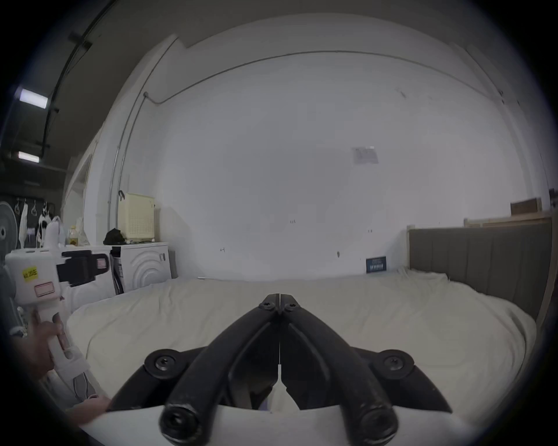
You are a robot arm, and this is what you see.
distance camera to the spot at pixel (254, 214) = 1380 millimeters
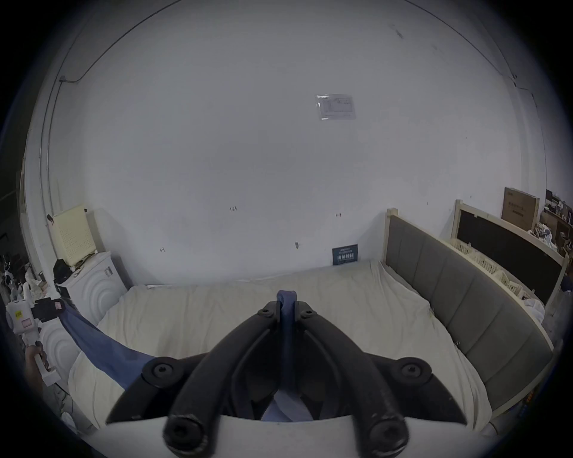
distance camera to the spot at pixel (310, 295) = 838 millimeters
